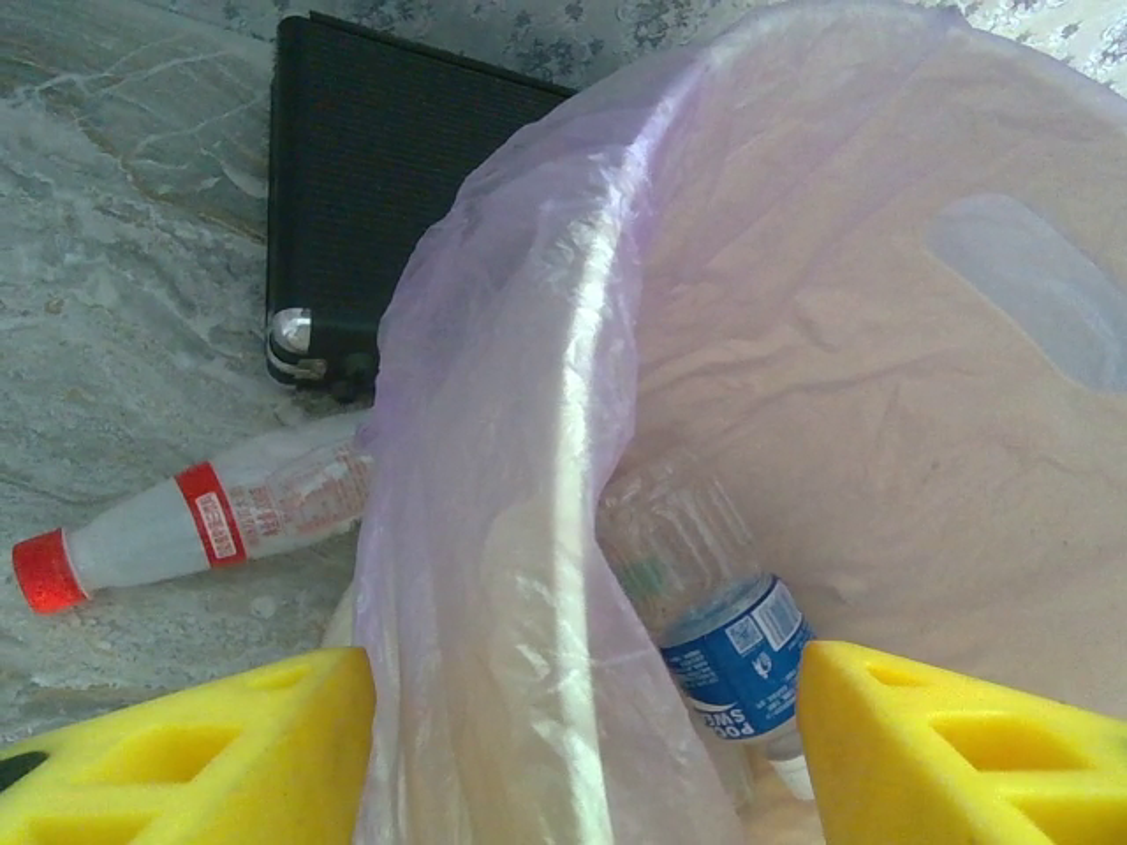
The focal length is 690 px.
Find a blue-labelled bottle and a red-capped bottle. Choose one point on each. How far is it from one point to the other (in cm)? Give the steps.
Blue-labelled bottle: pixel (731, 634), depth ≈ 28.1 cm
Red-capped bottle: pixel (194, 529), depth ≈ 28.5 cm
Offset in the image plane ≈ 22.6 cm
Depth offset = 28.5 - 28.1 = 0.4 cm
Straight-line distance = √(offset in the image plane² + depth offset²) = √(22.6² + 0.4²) = 22.6 cm
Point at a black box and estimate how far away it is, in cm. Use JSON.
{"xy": [388, 194], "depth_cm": 35.3}
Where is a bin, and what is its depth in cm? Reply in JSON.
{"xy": [846, 352], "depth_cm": 25.3}
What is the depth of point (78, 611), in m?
0.283
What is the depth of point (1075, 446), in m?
0.233
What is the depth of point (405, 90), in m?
0.383
